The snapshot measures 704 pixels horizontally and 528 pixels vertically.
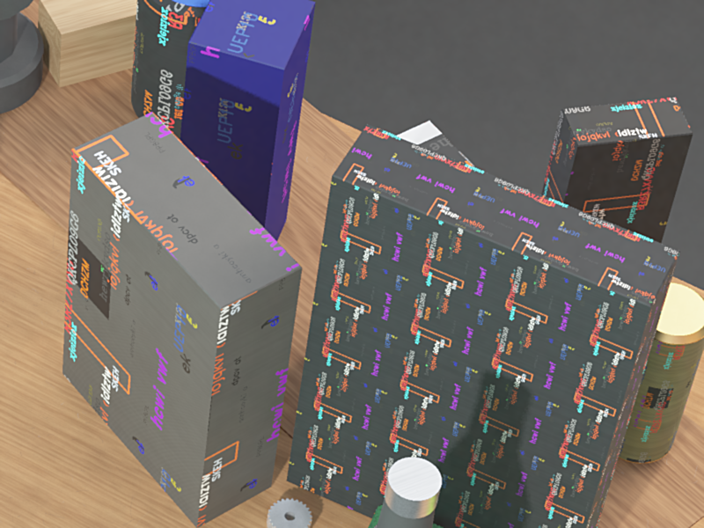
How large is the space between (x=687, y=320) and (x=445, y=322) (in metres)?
0.206

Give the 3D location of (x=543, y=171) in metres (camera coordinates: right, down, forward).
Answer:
(0.227, -0.110, 3.116)

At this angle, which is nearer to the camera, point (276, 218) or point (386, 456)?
point (386, 456)

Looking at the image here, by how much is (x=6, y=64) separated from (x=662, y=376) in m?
0.549

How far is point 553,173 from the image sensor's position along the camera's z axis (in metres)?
1.793

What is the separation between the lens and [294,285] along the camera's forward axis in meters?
1.587

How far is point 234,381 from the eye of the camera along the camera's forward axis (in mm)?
1617

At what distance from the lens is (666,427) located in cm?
175.7

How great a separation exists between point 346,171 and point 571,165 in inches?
10.65

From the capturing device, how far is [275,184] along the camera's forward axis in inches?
70.92

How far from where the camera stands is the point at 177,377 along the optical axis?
1.639 metres

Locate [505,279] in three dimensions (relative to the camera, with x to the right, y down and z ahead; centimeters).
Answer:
(8.9, 0.9, 152.1)

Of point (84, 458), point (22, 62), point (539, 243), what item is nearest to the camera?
point (539, 243)

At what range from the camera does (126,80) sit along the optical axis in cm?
198.0

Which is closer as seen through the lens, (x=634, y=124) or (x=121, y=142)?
(x=121, y=142)

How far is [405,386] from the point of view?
5.331 feet

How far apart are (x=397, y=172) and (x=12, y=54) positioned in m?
0.498

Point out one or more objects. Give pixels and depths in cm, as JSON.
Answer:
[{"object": "block", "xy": [86, 38], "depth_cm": 194.2}, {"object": "box", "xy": [471, 341], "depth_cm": 157.0}]
